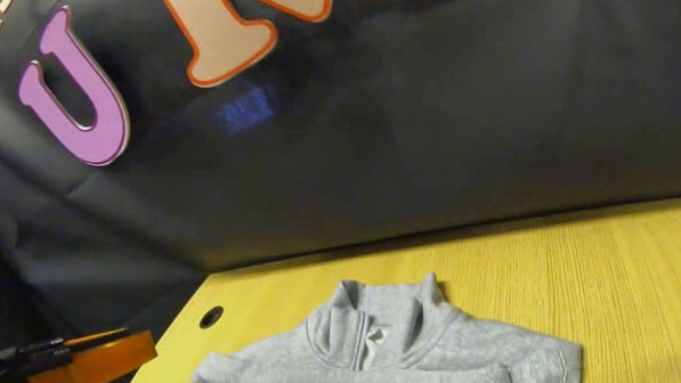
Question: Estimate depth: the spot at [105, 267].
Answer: 0.632 m

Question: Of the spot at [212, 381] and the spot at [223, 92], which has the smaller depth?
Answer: the spot at [212, 381]

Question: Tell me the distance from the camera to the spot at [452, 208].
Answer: 0.423 m

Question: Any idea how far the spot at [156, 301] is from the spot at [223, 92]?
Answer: 0.529 m

